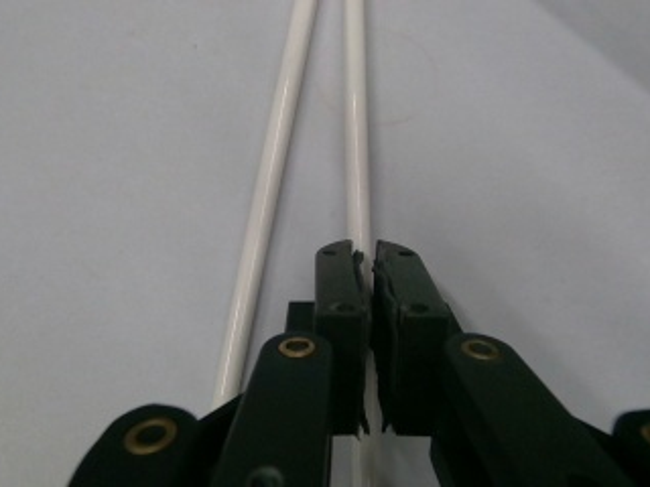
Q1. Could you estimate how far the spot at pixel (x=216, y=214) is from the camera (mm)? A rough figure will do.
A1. 122 mm

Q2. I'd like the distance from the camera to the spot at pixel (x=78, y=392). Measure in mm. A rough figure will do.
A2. 104 mm

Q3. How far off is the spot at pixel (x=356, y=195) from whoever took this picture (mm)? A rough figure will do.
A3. 124 mm

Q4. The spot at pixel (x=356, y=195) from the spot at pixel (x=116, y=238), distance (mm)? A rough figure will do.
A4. 67 mm

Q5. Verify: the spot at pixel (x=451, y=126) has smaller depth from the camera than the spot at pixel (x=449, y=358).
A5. no

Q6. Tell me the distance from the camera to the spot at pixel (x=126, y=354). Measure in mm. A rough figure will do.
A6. 108 mm

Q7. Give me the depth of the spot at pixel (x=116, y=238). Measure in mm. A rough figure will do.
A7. 119 mm

